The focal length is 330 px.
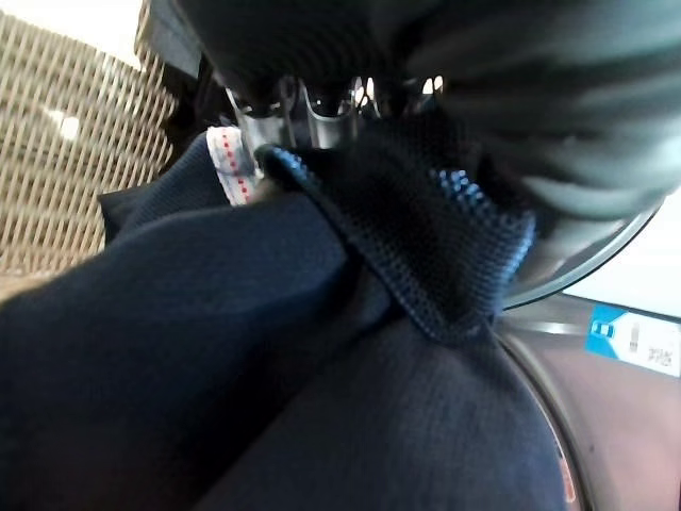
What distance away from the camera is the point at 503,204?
6.5cm

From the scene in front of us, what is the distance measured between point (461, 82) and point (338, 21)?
2.5cm

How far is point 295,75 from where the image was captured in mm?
73

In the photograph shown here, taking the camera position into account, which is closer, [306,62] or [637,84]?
[637,84]

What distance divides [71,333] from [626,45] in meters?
0.08

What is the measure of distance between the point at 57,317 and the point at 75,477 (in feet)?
0.07

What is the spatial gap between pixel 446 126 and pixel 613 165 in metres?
0.03

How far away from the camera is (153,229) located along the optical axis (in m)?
0.06

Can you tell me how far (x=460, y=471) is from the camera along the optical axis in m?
0.05

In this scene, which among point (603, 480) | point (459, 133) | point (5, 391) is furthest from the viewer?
point (603, 480)

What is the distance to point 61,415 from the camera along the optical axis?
4.6cm

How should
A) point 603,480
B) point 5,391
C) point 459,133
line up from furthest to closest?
point 603,480 > point 459,133 > point 5,391

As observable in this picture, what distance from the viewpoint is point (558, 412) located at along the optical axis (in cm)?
28.2

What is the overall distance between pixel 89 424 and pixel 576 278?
0.33 m

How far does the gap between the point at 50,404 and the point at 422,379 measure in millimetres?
56

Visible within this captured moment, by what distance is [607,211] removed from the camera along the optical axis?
0.07 metres

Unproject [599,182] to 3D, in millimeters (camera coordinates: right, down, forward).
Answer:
(46, -17, 61)

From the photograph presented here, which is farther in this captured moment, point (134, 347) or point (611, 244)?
point (611, 244)

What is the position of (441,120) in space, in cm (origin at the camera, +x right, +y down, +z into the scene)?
(1.9, -3.1, 6.6)

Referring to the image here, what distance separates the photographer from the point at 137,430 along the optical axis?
50mm

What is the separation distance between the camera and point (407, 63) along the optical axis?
0.204 feet

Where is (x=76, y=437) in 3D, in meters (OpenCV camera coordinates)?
(-0.038, 0.023, 0.046)
